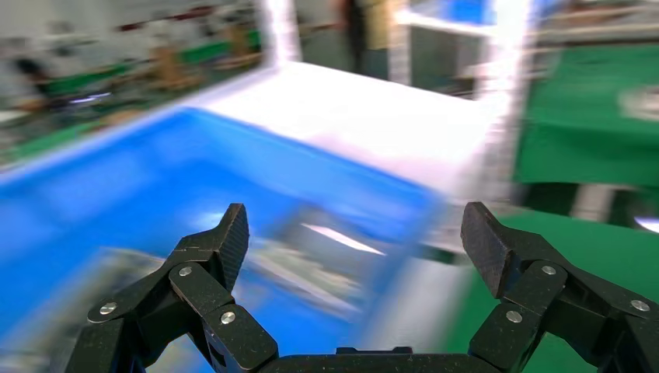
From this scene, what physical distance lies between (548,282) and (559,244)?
2.284 ft

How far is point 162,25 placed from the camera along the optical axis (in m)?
3.893

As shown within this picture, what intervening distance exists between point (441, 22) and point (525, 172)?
73.5 cm

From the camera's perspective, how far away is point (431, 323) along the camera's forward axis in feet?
0.946

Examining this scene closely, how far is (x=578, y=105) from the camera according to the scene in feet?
4.115

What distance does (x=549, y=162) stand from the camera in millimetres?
1287

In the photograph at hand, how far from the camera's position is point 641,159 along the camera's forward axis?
3.694 feet

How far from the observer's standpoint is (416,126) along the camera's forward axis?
21.91 inches

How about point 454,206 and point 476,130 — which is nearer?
point 454,206

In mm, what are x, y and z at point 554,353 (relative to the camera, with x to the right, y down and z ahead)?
(330, 240, 493)

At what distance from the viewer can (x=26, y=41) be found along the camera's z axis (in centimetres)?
340.0

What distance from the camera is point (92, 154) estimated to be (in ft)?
1.150

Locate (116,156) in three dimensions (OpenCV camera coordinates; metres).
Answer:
(-0.236, -0.038, 0.369)

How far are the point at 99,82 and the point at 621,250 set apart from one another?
178.95 inches

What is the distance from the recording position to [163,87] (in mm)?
3834

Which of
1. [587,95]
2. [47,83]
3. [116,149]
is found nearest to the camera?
[116,149]

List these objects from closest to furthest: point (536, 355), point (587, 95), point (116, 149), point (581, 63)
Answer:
point (116, 149), point (536, 355), point (587, 95), point (581, 63)

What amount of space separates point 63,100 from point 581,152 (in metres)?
4.523

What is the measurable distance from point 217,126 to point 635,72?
1782 millimetres

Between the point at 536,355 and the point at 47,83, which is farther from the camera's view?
the point at 47,83

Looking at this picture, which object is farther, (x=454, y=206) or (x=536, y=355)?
(x=536, y=355)

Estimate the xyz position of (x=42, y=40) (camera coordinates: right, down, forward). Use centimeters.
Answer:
(-296.3, -154.5, 345.2)

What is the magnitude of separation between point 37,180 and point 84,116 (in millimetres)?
3869
